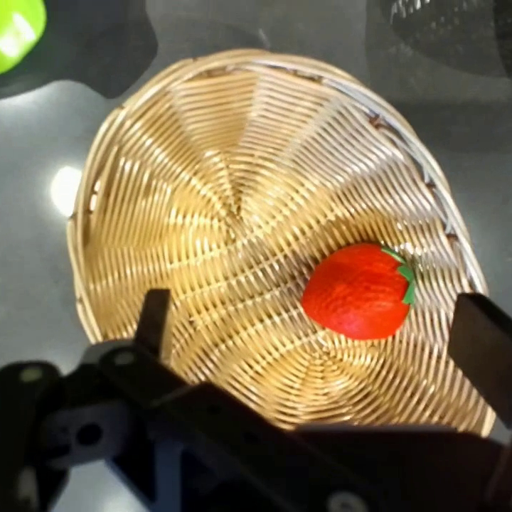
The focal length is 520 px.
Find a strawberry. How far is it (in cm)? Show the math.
Pixel: (358, 291)
Edges: (315, 268), (410, 308)
Span in the image = √((410 - 315)² + (308 - 268)²) = 103 px
True span ≈ 4.5 cm
Distance = focal length × true span / span in the image = 520 × 4.5 / 103 = 22.7 cm
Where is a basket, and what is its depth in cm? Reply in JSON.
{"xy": [218, 171], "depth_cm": 25.0}
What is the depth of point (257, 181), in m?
0.25
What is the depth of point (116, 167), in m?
0.21
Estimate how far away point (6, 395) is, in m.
0.10
